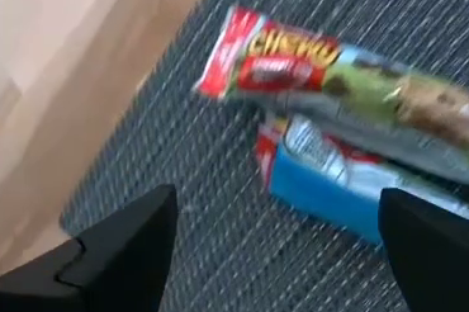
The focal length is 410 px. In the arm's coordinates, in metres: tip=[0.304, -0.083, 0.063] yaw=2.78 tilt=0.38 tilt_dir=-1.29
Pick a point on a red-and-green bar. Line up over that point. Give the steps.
Red-and-green bar: at (385, 107)
Going straight down, the gripper lands at: (303, 183)
Error right in the picture ≈ 0.028 m
Error up in the picture ≈ 0.028 m
Picture right, in the arm's axes = (cos(yaw), sin(yaw)) = (cos(2.78), sin(2.78)) = (-0.935, 0.354)
Picture up, in the arm's axes = (-sin(yaw), cos(yaw)) = (-0.354, -0.935)
Move = error right × picture right + error up × picture up = 0.028 × (-0.935, 0.354) + 0.028 × (-0.354, -0.935) = (-0.036, -0.016) m
Goal = tip + move = (0.304, -0.083) + (-0.036, -0.016) = (0.268, -0.099) m
Length of the move = √((-0.036)² + (-0.016)²) = 0.039 m
Lined up to begin with (within 0.02 m)? 0.039 ≥ 0.02, so no
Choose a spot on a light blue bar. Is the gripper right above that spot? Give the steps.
Light blue bar: at (349, 184)
Going straight down, the gripper lands at: (303, 183)
Error right in the picture ≈ 0.017 m
Error up in the picture ≈ 0.001 m
Picture right, in the arm's axes = (cos(yaw), sin(yaw)) = (cos(2.78), sin(2.78)) = (-0.935, 0.354)
Picture up, in the arm's axes = (-sin(yaw), cos(yaw)) = (-0.354, -0.935)
Move = error right × picture right + error up × picture up = 0.017 × (-0.935, 0.354) + 0.001 × (-0.354, -0.935) = (-0.016, 0.005) m
Goal = tip + move = (0.304, -0.083) + (-0.016, 0.005) = (0.288, -0.078) m
Length of the move = √((-0.016)² + 0.005²) = 0.017 m
Lined up (within 0.02 m)? 0.017 < 0.02, so yes
